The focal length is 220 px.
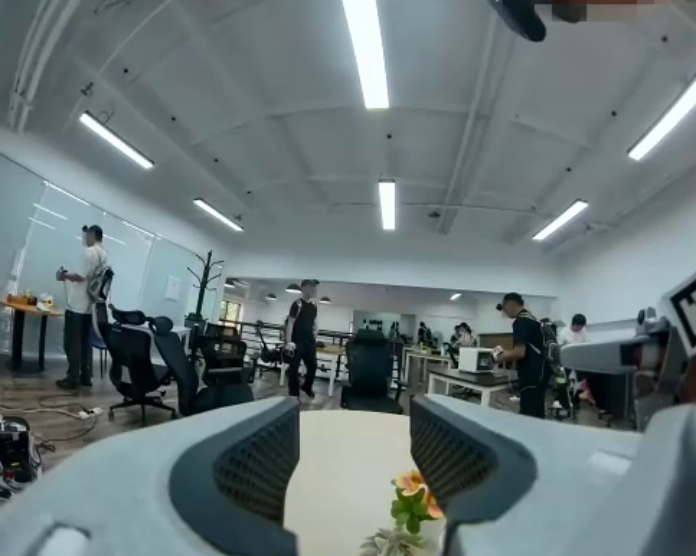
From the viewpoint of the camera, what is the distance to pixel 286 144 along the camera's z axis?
305.8 centimetres

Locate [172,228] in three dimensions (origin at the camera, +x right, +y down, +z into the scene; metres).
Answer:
(-3.565, -1.055, 3.764)

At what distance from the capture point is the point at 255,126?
270.5cm

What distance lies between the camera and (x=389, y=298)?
5.207 meters

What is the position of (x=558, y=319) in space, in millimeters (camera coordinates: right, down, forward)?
(4677, 842, 3590)

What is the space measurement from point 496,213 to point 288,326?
4.189 meters

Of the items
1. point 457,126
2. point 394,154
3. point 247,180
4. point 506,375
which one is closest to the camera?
point 506,375

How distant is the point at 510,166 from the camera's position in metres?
2.497

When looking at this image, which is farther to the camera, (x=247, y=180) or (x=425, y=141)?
(x=247, y=180)

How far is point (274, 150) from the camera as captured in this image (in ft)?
10.450

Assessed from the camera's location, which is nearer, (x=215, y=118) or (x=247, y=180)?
(x=215, y=118)

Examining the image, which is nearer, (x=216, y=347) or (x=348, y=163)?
(x=216, y=347)

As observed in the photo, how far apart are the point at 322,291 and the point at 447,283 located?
3083mm

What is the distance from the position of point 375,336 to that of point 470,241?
3482 millimetres

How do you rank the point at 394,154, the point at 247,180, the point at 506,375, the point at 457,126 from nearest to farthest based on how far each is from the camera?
1. the point at 506,375
2. the point at 457,126
3. the point at 394,154
4. the point at 247,180

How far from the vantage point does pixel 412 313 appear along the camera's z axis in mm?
5000

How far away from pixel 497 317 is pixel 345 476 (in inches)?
215.54

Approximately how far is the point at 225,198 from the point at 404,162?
3.710 m

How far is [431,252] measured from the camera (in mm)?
4474

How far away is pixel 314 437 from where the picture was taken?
0.641m

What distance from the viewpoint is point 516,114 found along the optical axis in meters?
1.733

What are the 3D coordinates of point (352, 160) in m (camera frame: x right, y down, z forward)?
(0.054, -1.863, 3.249)

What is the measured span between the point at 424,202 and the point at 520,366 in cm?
322.1
